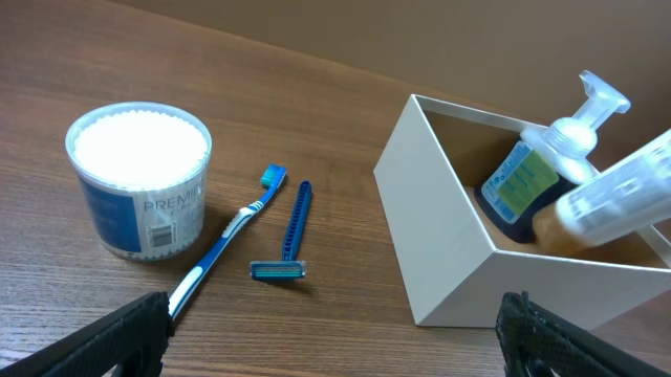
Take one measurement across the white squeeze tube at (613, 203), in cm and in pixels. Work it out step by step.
True span ≈ 5.1 cm
Edges: (596, 176), (631, 231)
Span in the image = √((631 - 596)² + (231 - 176)²) = 65 px
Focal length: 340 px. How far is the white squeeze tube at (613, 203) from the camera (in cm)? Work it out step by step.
Depth = focal length × true span / span in the image = 340 × 5.1 / 65 = 26.7 cm
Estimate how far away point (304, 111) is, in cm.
44.6
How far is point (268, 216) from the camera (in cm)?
30.3
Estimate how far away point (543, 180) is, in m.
0.333
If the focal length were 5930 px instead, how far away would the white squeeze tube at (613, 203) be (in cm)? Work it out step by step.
Depth = focal length × true span / span in the image = 5930 × 5.1 / 65 = 465.3 cm
